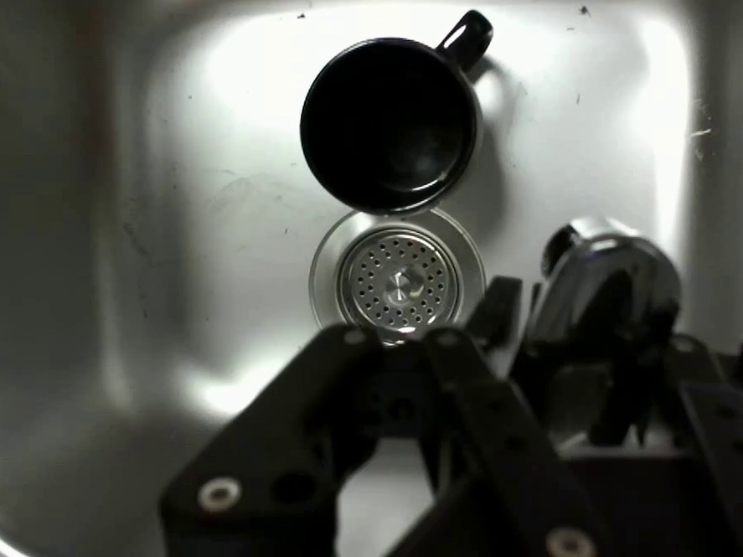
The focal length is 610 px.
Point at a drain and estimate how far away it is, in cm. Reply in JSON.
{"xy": [395, 279], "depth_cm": 43.4}
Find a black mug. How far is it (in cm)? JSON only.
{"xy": [392, 120], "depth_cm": 37.1}
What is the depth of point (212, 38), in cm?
41.8
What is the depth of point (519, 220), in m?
0.414
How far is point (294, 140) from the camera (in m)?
0.425
